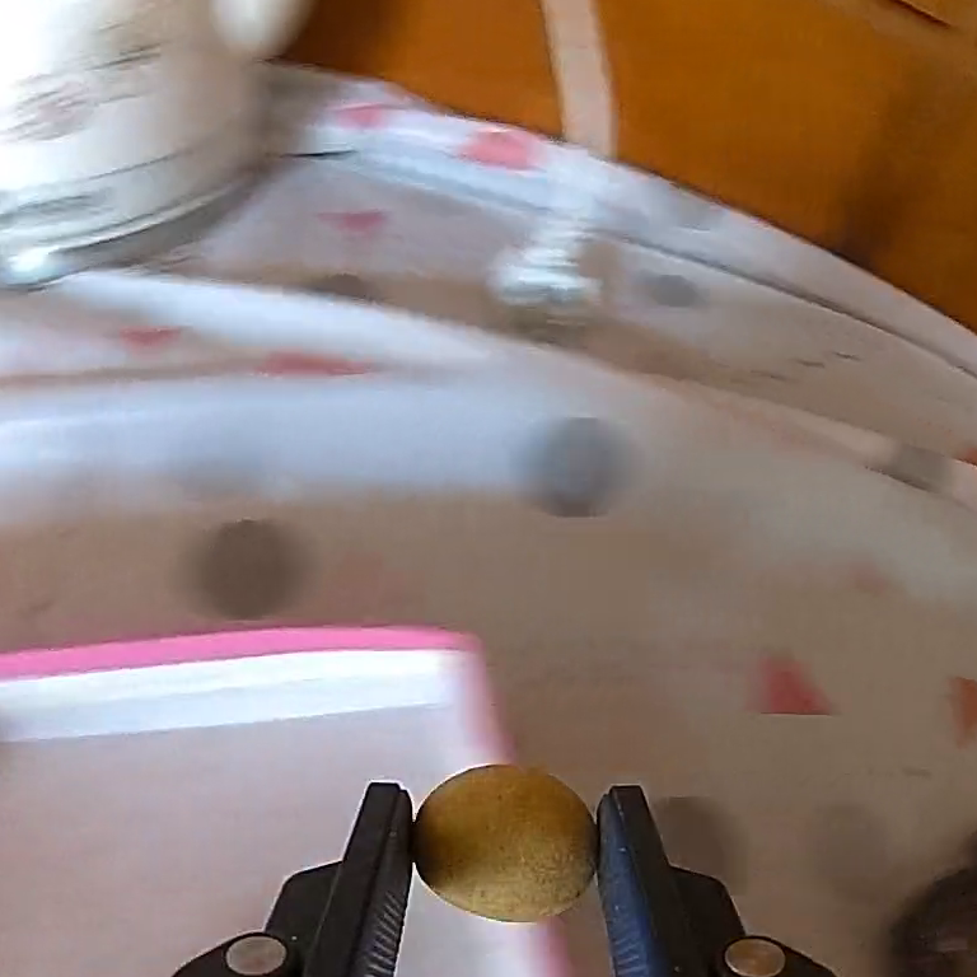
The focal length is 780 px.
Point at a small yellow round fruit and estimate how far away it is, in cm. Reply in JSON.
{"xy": [504, 845], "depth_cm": 11.3}
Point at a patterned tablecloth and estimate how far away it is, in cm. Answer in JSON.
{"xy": [762, 531], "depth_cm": 24.2}
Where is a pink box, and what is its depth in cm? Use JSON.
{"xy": [101, 664], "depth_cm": 15.0}
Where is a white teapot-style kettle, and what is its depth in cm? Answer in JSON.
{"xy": [75, 60], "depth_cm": 18.8}
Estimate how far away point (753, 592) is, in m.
0.23
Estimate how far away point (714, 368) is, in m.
0.29
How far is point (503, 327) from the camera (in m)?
0.27
